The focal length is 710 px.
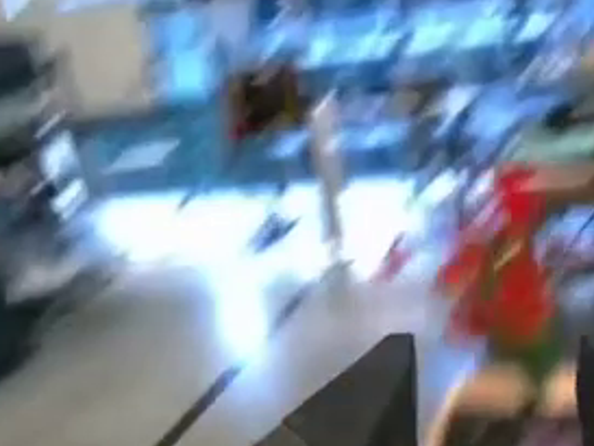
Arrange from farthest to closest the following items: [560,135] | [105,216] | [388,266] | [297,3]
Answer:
[105,216], [297,3], [388,266], [560,135]

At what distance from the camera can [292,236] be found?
510.2 cm

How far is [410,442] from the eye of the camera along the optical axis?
0.302 ft

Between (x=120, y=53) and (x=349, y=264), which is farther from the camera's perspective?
(x=120, y=53)

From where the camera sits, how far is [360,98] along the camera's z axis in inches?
182.36

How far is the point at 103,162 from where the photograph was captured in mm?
5257

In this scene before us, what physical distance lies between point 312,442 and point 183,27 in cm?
505.4

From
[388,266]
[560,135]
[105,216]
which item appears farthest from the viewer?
[105,216]

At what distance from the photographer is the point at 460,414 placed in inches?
31.96

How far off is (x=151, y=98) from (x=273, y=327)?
83.60 inches

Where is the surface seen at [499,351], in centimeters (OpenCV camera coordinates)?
(15.2, 9.6, 51.0)

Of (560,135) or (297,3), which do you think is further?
(297,3)

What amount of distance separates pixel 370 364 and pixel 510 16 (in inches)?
175.41

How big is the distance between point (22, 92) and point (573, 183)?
3.665 metres

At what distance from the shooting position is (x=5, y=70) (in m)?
4.520

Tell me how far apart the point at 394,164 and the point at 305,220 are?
0.750 m

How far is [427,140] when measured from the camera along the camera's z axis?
4.494 meters

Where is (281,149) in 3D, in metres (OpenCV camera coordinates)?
(-0.078, -0.491, 4.832)

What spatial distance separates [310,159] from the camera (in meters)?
4.649

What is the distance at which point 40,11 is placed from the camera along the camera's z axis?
5113 mm

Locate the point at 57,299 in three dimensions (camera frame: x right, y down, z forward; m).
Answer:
(-1.389, 0.459, 4.516)

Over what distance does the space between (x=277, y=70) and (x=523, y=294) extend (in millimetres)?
4384

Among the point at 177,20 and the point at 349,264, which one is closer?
the point at 349,264
